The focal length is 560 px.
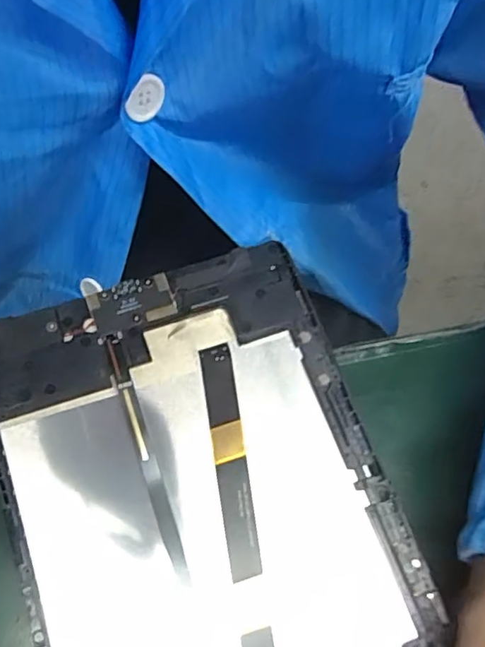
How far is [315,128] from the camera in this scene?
0.999 ft

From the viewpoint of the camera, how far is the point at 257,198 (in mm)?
339

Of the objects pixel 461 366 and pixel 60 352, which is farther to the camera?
pixel 461 366

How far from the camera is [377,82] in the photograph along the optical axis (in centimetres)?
26.3

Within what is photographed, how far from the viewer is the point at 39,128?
0.251 metres

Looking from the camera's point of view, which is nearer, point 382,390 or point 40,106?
point 40,106

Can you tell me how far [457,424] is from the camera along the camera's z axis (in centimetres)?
28.5

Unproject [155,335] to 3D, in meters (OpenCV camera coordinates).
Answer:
(-0.039, 0.006, 0.243)

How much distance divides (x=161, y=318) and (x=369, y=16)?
0.140 meters

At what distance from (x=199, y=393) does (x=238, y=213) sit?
0.429ft

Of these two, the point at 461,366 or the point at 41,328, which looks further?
the point at 461,366

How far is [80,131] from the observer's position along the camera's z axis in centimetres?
26.8

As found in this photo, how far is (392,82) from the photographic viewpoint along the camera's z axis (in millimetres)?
262

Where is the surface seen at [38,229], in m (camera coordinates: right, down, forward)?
(-0.115, -0.051, 0.308)

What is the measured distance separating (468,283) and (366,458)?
103.4cm

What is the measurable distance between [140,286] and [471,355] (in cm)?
16.6

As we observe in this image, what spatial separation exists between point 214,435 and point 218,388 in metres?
0.021

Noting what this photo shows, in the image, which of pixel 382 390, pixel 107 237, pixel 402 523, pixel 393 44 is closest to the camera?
pixel 402 523

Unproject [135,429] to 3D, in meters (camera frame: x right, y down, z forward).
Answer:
(-0.045, 0.045, 0.226)

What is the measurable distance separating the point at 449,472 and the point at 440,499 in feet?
0.050

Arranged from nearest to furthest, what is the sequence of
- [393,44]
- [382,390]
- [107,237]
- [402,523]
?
[402,523] → [393,44] → [382,390] → [107,237]

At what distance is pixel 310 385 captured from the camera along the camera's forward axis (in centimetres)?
24.5

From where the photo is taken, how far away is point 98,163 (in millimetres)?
285
